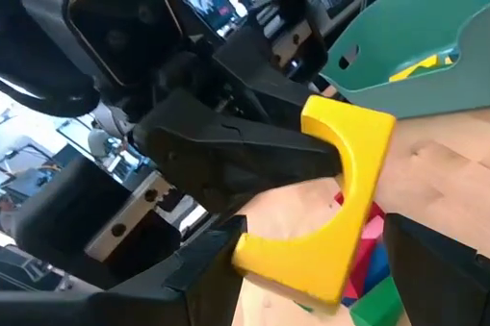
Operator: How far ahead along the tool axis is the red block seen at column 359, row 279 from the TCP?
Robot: Approx. 147mm
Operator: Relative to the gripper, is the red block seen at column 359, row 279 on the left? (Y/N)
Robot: N
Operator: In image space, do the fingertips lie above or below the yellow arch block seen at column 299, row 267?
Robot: Above
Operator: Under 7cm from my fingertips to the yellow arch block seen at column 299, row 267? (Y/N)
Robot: Y
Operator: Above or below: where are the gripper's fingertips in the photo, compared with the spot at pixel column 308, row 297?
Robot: Above
